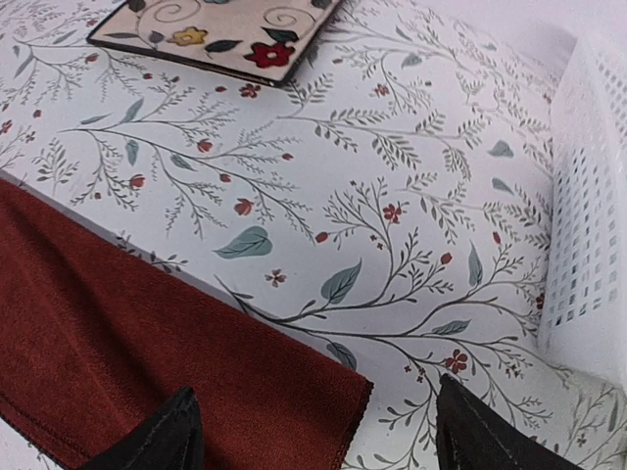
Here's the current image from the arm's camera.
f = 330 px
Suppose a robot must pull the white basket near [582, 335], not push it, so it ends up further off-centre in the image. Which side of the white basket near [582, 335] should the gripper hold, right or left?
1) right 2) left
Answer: 1) right
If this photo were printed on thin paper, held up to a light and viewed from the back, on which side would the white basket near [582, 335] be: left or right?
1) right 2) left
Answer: 2) left
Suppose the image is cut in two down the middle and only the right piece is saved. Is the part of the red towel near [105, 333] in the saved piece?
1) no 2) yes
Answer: 1) no
